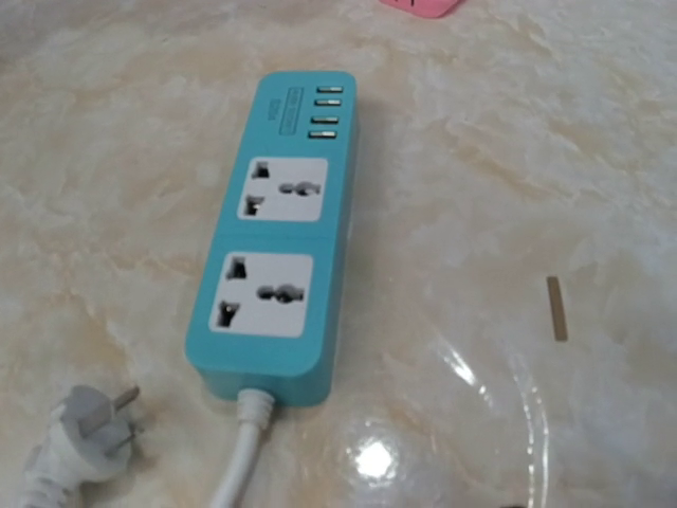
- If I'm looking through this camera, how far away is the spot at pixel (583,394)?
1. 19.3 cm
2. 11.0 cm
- 1
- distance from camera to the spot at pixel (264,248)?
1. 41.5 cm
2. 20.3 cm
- 2
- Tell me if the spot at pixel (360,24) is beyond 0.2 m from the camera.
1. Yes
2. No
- 1
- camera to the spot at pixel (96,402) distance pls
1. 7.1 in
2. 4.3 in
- 1
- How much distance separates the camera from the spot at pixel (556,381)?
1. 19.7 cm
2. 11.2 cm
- 1
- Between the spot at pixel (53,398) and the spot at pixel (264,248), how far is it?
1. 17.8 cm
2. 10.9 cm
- 2
